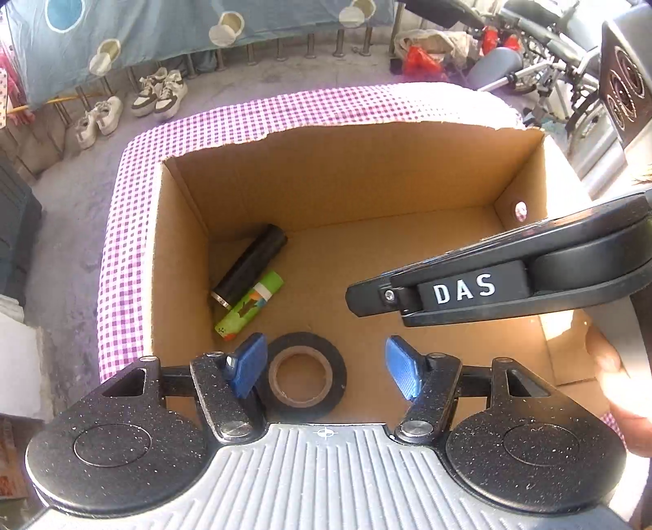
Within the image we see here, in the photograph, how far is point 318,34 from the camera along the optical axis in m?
1.117

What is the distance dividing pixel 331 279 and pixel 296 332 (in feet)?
0.174

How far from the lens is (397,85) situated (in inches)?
14.44

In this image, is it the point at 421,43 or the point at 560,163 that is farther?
the point at 421,43

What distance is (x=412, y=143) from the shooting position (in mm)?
200

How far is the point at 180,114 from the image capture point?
0.997 m

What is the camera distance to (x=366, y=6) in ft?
3.171

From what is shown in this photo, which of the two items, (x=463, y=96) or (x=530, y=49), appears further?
(x=530, y=49)

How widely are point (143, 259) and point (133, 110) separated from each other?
3.799 feet

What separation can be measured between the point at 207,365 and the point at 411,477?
7.0cm

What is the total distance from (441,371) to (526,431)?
0.122 feet

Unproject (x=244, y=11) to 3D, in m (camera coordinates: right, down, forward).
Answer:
(-0.335, -1.044, 0.880)

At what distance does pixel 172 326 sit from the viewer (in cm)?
13.7

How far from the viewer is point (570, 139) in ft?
2.813

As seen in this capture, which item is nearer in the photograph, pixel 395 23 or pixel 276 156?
pixel 276 156

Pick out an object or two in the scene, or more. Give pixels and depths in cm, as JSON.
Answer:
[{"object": "checked cloth", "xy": [122, 253], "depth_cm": 24.3}, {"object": "tape roll", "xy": [338, 379], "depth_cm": 20.0}, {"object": "cardboard box", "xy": [367, 179], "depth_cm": 22.6}, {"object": "green tube", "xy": [249, 306], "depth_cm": 21.6}, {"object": "black tube", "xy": [251, 265], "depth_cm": 22.6}]

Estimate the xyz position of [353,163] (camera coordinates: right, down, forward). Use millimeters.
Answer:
(19, -75, 208)

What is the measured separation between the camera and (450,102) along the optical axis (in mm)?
355
